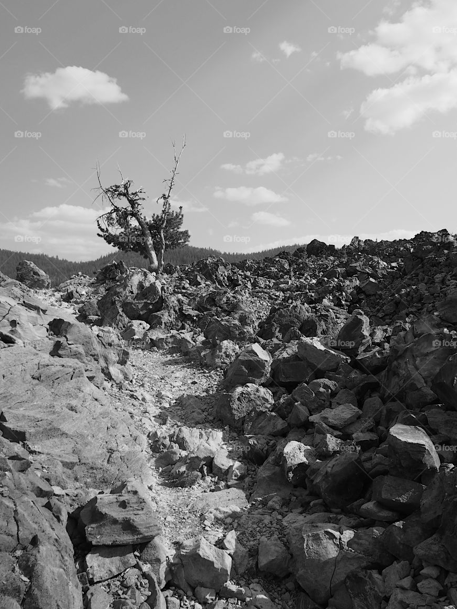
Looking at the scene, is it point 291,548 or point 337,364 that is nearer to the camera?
point 291,548

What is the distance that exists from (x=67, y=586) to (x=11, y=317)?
931 centimetres

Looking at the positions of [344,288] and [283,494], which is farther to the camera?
[344,288]

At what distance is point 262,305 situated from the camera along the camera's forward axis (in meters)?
24.3

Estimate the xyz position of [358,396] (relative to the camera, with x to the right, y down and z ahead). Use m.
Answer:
(3.50, 2.50, 11.17)

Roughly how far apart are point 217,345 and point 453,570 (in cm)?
1268

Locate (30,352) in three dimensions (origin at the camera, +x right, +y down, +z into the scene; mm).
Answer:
(-5398, 1317, 11216)

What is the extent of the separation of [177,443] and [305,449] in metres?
3.41

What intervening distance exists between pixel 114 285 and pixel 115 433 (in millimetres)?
14416

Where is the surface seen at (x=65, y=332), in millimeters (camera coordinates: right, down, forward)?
(-5563, 956, 14052)

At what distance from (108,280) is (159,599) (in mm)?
25128

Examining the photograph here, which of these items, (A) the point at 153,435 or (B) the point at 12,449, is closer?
(B) the point at 12,449

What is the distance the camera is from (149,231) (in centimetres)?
3479

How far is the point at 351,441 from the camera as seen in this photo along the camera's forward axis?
9.09 metres

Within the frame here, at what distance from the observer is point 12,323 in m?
12.4

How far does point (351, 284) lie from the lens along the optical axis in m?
24.2

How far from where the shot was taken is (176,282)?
28.1 meters

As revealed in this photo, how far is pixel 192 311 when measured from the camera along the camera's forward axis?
22.4 metres

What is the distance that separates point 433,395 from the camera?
9.07 meters

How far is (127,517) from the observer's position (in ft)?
22.1

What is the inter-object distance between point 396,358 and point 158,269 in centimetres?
2471

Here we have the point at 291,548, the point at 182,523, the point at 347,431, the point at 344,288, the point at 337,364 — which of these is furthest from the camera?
the point at 344,288

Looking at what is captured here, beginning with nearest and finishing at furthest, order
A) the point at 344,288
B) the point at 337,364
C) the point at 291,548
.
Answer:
the point at 291,548, the point at 337,364, the point at 344,288
